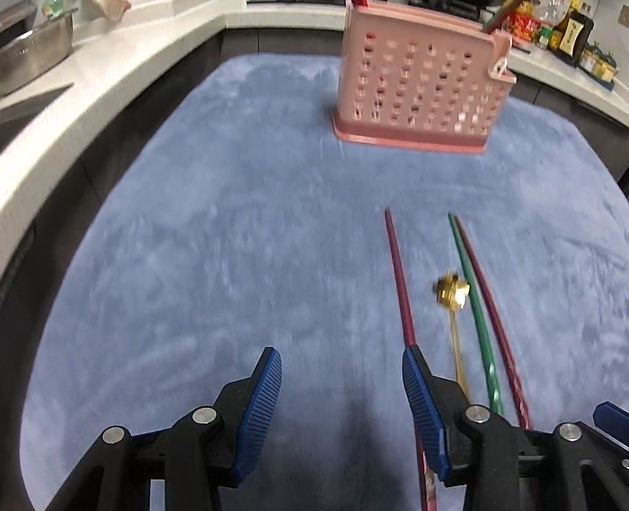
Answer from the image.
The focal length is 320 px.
In this image, the depth of the spot at pixel [143, 228] is roughly 25.5 cm.
Out of the spot at pixel [488, 450] and the spot at pixel [274, 421], the one further from the camera is the spot at pixel [274, 421].
The estimated depth of the spot at pixel [452, 151] from the camera is 33.4 cm.
